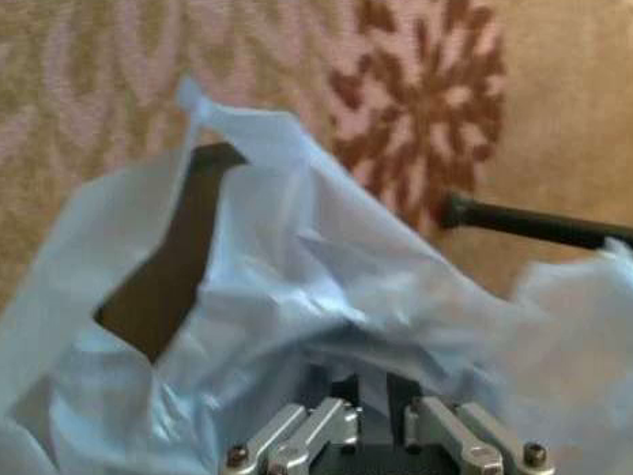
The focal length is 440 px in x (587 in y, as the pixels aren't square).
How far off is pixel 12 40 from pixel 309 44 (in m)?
0.23

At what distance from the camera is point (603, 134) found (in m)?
0.57

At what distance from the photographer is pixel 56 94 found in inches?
13.82

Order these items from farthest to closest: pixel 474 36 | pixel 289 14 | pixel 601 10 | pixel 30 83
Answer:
pixel 601 10 > pixel 474 36 > pixel 289 14 > pixel 30 83

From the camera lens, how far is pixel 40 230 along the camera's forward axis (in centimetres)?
37.0

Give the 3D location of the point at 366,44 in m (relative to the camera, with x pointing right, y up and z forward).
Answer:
(0.049, 0.138, 0.424)

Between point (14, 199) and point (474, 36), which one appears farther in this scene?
point (474, 36)

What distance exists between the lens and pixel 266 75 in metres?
0.40

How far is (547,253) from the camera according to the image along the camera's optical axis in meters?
0.59

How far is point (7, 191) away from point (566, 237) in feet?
1.57

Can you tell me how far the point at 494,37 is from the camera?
0.47 meters

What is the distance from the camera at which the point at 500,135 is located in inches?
20.03

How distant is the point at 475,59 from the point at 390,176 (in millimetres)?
135

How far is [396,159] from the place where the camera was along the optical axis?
466mm

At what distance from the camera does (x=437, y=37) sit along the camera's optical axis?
0.45m

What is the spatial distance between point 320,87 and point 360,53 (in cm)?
4.6

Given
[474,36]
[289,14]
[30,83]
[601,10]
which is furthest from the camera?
[601,10]

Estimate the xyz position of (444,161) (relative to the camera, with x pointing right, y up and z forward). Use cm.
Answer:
(14.3, 6.3, 48.8)

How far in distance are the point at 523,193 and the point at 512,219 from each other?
0.392 feet

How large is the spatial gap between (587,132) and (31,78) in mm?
608

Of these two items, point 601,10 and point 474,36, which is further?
point 601,10

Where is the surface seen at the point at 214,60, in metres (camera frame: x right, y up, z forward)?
(-0.085, 0.111, 0.380)

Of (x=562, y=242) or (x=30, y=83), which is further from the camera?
(x=562, y=242)
